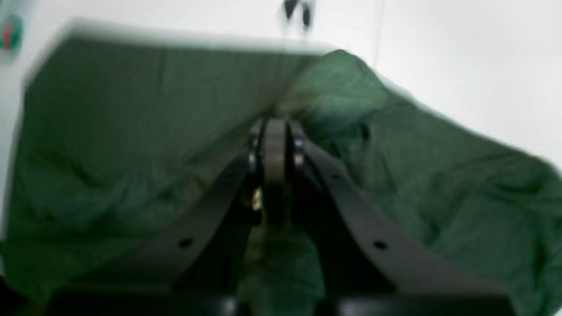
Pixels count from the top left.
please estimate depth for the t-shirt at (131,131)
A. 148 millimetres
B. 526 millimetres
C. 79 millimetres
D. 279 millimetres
D. 279 millimetres

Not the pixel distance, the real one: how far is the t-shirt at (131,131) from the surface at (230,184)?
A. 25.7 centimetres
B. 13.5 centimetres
A. 25.7 centimetres

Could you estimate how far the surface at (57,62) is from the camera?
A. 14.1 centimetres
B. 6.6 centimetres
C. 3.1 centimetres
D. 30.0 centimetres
D. 30.0 centimetres

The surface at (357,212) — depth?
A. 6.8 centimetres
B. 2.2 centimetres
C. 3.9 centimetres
A. 6.8 centimetres

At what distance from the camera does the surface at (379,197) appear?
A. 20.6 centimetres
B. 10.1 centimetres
A. 20.6 centimetres

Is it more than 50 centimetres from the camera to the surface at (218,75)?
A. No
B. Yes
A. No

